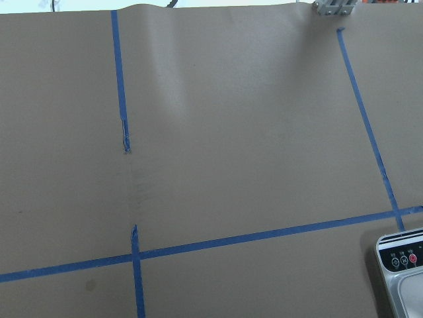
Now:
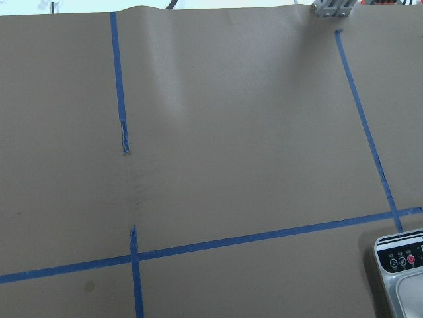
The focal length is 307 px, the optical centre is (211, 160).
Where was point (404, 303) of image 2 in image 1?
[406, 302]
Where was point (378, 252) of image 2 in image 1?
[380, 251]
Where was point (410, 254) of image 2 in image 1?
[411, 253]
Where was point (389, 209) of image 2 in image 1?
[391, 208]
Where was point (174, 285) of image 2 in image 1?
[176, 284]
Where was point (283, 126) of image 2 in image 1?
[285, 124]
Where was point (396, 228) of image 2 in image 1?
[398, 228]
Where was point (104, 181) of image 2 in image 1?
[105, 179]
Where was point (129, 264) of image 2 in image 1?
[131, 262]
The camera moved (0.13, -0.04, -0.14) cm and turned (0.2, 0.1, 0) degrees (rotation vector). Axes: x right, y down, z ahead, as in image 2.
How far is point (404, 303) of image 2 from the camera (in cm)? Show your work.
Same point in image 1: (406, 302)
Lens distortion: small
Corrected for the turn = (406, 302) rotated by (-0.2, -0.1, 0) degrees = (406, 303)
Disparity in x = 406 − 404 = 2 px, too small to triangulate
Depth ≈ 41.0 cm
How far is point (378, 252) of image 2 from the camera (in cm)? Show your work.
Same point in image 1: (380, 251)
Lens distortion: small
Corrected for the turn = (380, 251) rotated by (-0.2, -0.1, 0) degrees = (379, 252)
Disparity in x = 379 − 378 = 1 px, too small to triangulate
Depth ≈ 44.1 cm
